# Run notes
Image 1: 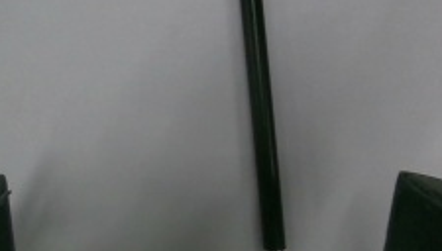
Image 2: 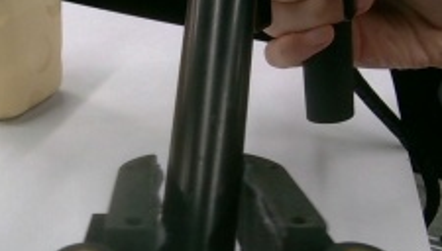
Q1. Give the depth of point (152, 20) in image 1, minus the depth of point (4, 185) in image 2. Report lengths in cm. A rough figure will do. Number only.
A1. -12

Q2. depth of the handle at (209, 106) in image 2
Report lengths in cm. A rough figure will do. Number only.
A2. 10

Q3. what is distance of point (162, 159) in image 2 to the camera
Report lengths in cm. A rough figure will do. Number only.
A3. 29

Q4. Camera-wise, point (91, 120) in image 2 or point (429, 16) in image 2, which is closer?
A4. point (429, 16) in image 2

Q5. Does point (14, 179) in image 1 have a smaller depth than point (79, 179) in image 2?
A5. Yep.

